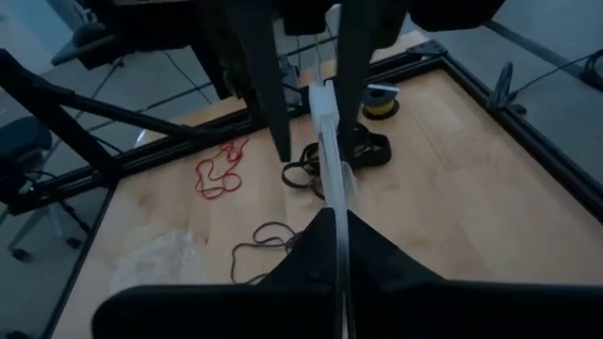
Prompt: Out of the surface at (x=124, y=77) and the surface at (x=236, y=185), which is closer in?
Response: The surface at (x=236, y=185) is in front.

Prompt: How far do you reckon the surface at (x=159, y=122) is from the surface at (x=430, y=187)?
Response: Best guess: 51.0 centimeters.

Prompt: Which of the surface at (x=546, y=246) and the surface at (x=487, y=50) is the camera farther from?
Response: the surface at (x=487, y=50)

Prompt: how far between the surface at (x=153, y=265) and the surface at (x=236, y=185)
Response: Roughly 18.1 centimeters in a straight line.

